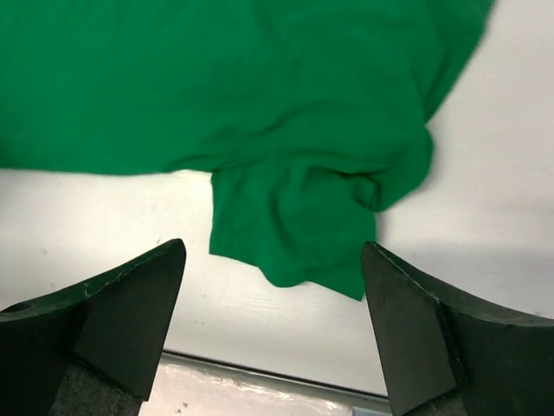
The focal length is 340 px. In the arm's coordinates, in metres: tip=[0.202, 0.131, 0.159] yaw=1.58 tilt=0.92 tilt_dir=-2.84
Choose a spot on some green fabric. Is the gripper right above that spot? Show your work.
Green fabric: pixel (303, 100)
Going straight down, the gripper lands at: (336, 228)
Offset right in the image ≈ -0.029 m
Offset up in the image ≈ 0.106 m
Image right, in the arm's axes = (cos(yaw), sin(yaw)) = (cos(1.58), sin(1.58)) = (-0.009, 1.000)
Image up, in the arm's axes = (-sin(yaw), cos(yaw)) = (-1.000, -0.009)
Move = offset right × image right + offset up × image up = -0.029 × (-0.009, 1.000) + 0.106 × (-1.000, -0.009) = (-0.106, -0.030) m
New position = tip + move = (0.202, 0.131) + (-0.106, -0.030) = (0.096, 0.101) m
Distance to move = √((-0.106)² + (-0.030)²) = 0.110 m
Lined up (within 0.02 m)? 0.110 ≥ 0.02, so no
